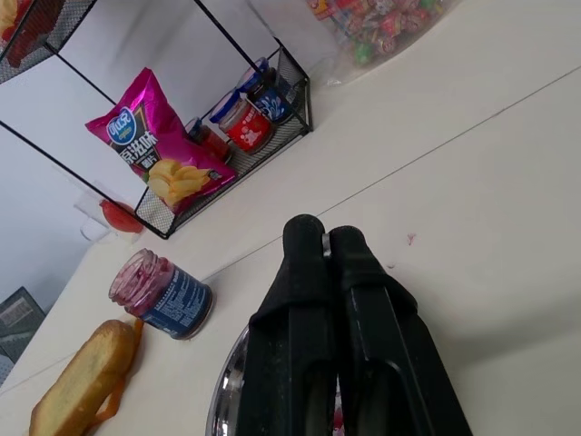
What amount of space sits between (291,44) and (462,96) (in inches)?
12.50

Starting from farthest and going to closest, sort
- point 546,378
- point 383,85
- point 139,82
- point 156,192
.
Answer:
point 156,192 → point 139,82 → point 383,85 → point 546,378

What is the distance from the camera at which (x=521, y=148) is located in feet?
0.685

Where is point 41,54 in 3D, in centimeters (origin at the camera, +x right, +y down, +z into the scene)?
(-34.8, -23.3, 50.2)

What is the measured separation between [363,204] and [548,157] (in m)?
0.122

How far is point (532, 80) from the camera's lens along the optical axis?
0.780 ft

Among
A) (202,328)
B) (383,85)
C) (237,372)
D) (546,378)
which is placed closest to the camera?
(546,378)

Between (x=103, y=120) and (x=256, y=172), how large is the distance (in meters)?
0.233

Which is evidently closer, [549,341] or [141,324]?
[549,341]

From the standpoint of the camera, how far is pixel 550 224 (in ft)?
0.549

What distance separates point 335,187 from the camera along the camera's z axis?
323 mm

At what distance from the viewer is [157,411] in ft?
0.963

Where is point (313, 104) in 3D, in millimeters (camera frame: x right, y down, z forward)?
(37, -156, 488)

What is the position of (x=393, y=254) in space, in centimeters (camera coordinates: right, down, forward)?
(6.7, 2.2, 22.4)

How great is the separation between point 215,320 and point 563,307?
0.838 feet

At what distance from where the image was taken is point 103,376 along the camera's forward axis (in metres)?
0.343

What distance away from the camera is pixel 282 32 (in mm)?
515

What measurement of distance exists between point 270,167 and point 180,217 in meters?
0.200

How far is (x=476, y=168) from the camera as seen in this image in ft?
0.733

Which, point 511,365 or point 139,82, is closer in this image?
point 511,365

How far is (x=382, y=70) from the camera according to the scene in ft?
1.340

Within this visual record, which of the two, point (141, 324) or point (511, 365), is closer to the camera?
point (511, 365)

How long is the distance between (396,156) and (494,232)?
0.121m
